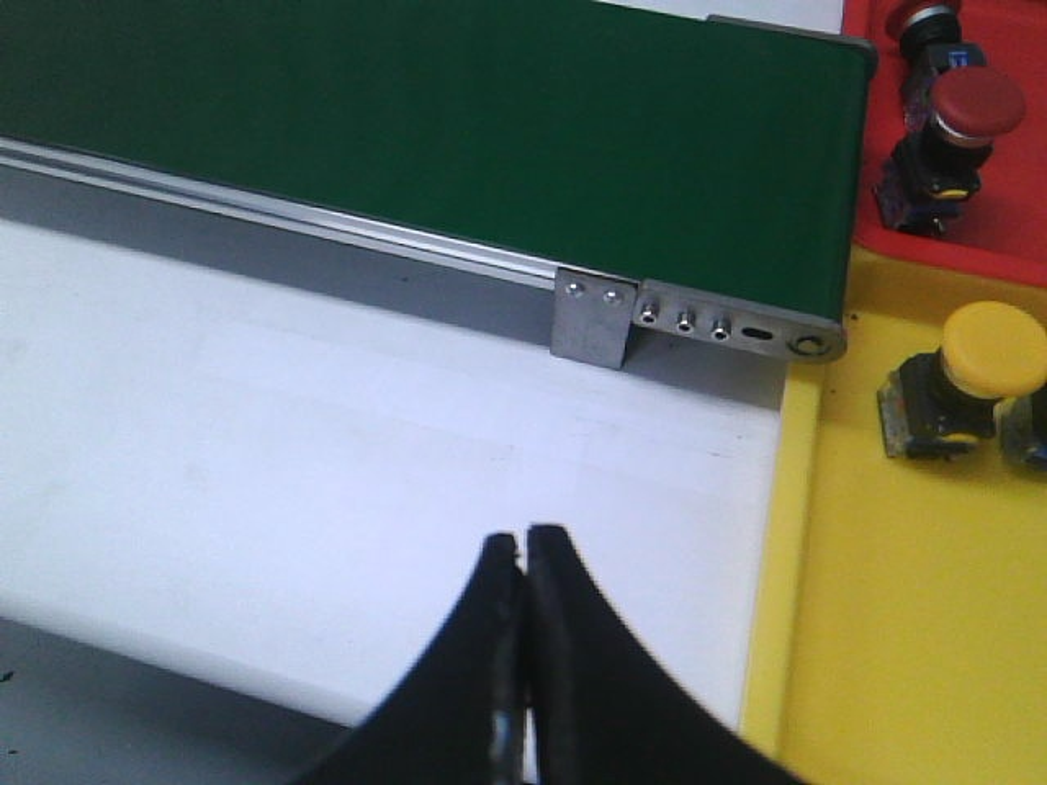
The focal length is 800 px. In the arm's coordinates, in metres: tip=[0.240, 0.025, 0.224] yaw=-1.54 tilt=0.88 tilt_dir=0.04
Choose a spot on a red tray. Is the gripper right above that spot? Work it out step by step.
Red tray: pixel (982, 246)
Spot straight below the gripper: (546, 743)
Offset right in the image ~ 0.221 m
Offset up in the image ~ 0.218 m
Image right, in the arm's axes = (cos(yaw), sin(yaw)) = (cos(-1.54), sin(-1.54)) = (0.031, -1.000)
Image up, in the arm's axes = (-sin(yaw), cos(yaw)) = (1.000, 0.031)
Move = offset right * image right + offset up * image up = 0.221 * (0.031, -1.000) + 0.218 * (1.000, 0.031) = (0.225, -0.214) m
Target = tip + move = (0.240, 0.025) + (0.225, -0.214) = (0.465, -0.189) m
Length of the move = sqrt(0.225**2 + (-0.214)**2) = 0.311 m
Lined up (within 0.02 m)? 0.311 >= 0.02, so no
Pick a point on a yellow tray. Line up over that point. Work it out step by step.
Yellow tray: pixel (867, 656)
Spot straight below the gripper: (546, 743)
Offset right in the image ~ 0.125 m
Offset up in the image ~ 0.028 m
Image right, in the arm's axes = (cos(yaw), sin(yaw)) = (cos(-1.54), sin(-1.54)) = (0.031, -1.000)
Image up, in the arm's axes = (-sin(yaw), cos(yaw)) = (1.000, 0.031)
Move = offset right * image right + offset up * image up = 0.125 * (0.031, -1.000) + 0.028 * (1.000, 0.031) = (0.032, -0.124) m
Target = tip + move = (0.240, 0.025) + (0.032, -0.124) = (0.272, -0.099) m
Length of the move = sqrt(0.032**2 + (-0.124)**2) = 0.128 m
Lined up to begin with (within 0.02 m)? 0.128 >= 0.02, so no
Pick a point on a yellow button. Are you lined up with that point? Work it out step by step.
Yellow button: pixel (997, 347)
Spot straight below the gripper: (546, 743)
Offset right in the image ~ 0.164 m
Offset up in the image ~ 0.118 m
Image right, in the arm's axes = (cos(yaw), sin(yaw)) = (cos(-1.54), sin(-1.54)) = (0.031, -1.000)
Image up, in the arm's axes = (-sin(yaw), cos(yaw)) = (1.000, 0.031)
Move = offset right * image right + offset up * image up = 0.164 * (0.031, -1.000) + 0.118 * (1.000, 0.031) = (0.123, -0.160) m
Target = tip + move = (0.240, 0.025) + (0.123, -0.160) = (0.363, -0.135) m
Length of the move = sqrt(0.123**2 + (-0.160)**2) = 0.202 m
Lined up (within 0.02 m)? 0.202 >= 0.02, so no
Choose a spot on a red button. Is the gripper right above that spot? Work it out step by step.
Red button: pixel (977, 102)
Spot straight below the gripper: (546, 743)
Offset right in the image ~ 0.189 m
Offset up in the image ~ 0.236 m
Image right, in the arm's axes = (cos(yaw), sin(yaw)) = (cos(-1.54), sin(-1.54)) = (0.031, -1.000)
Image up, in the arm's axes = (-sin(yaw), cos(yaw)) = (1.000, 0.031)
Move = offset right * image right + offset up * image up = 0.189 * (0.031, -1.000) + 0.236 * (1.000, 0.031) = (0.242, -0.182) m
Target = tip + move = (0.240, 0.025) + (0.242, -0.182) = (0.482, -0.157) m
Length of the move = sqrt(0.242**2 + (-0.182)**2) = 0.303 m
Lined up (within 0.02 m)? 0.303 >= 0.02, so no
